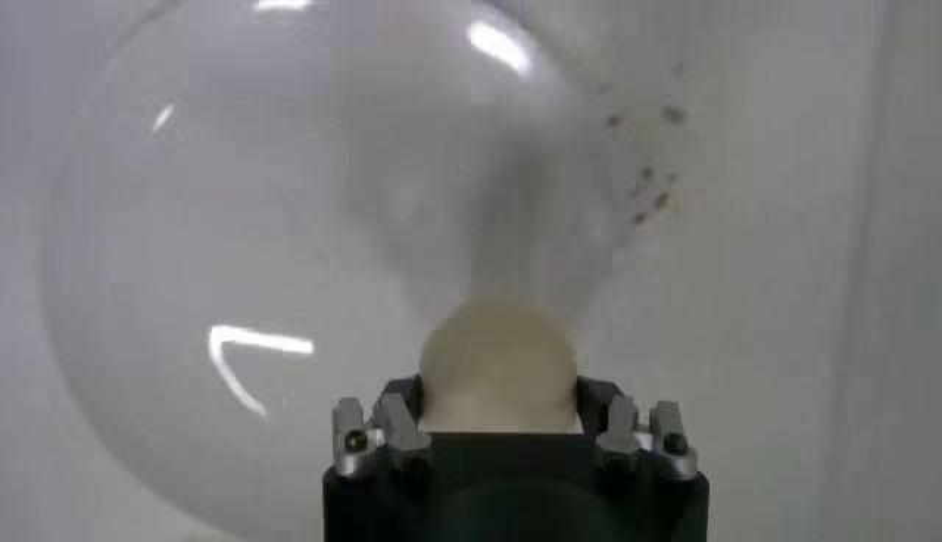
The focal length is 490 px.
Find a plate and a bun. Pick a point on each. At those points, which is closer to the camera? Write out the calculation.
Plate: pixel (221, 236), depth: about 27.5 cm
Bun: pixel (496, 364), depth: about 22.1 cm
Compare the depths: 22.1 < 27.5
Closer: bun
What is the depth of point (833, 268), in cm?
34.4
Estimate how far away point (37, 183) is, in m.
0.263
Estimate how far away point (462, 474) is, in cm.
14.6
